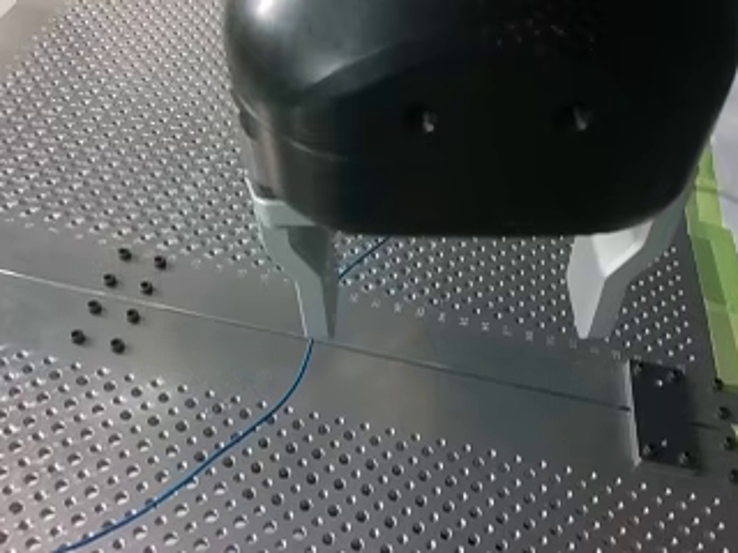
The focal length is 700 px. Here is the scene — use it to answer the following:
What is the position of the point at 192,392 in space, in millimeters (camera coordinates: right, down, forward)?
(-132, 87, 530)

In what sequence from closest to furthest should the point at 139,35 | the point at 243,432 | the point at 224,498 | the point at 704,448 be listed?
the point at 224,498 < the point at 243,432 < the point at 704,448 < the point at 139,35

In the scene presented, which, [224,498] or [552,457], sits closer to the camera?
[224,498]

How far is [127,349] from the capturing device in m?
0.548

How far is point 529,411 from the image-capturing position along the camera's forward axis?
0.562 metres

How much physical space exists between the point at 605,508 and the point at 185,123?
540mm

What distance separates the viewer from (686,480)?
1.761ft

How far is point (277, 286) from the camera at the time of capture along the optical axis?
0.610m

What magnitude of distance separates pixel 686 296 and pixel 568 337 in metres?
0.149

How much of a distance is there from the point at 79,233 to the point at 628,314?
19.59 inches

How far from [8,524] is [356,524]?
0.221m

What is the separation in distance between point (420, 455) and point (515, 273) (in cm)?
22.2

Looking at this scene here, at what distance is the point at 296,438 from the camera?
517mm

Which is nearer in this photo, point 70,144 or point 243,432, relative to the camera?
point 243,432

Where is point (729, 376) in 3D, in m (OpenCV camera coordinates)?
(0.324, 0.090, 0.614)

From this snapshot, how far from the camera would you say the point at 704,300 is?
674 millimetres

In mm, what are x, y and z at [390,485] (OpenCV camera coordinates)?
(16, 151, 503)

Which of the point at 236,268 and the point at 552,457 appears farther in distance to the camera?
the point at 236,268

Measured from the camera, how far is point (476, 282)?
0.648m

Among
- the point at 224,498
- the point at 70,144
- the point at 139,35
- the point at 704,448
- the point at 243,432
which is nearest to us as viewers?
the point at 224,498

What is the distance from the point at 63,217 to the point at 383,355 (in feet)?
1.001

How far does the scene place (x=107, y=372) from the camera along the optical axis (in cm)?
53.2

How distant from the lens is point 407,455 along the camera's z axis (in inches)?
20.49
